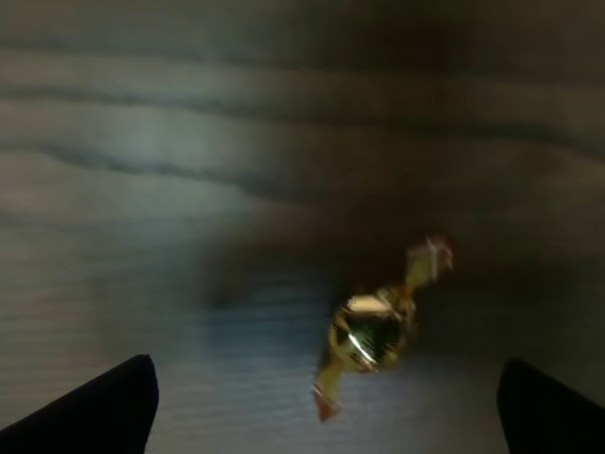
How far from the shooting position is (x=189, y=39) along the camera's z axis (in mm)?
107

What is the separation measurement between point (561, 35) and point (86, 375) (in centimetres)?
16.4

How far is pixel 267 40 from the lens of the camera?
105 mm

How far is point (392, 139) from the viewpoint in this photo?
0.356ft

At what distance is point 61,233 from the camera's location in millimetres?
120

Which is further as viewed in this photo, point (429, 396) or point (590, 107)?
point (429, 396)

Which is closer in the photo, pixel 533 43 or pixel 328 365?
pixel 533 43

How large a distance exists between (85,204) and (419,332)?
102 mm

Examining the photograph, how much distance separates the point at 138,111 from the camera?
111 mm

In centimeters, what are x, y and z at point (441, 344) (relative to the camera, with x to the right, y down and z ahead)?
(4.2, 3.5, 12.1)

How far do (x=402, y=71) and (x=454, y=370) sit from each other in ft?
0.289

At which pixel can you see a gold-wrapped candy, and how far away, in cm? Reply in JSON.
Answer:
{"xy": [372, 331], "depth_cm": 10.8}

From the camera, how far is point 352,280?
118 millimetres

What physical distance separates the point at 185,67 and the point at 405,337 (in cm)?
9.1

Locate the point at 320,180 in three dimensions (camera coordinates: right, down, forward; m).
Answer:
(0.005, -0.012, 0.112)

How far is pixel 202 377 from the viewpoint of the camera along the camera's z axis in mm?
128

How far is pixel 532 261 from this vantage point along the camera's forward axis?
113mm
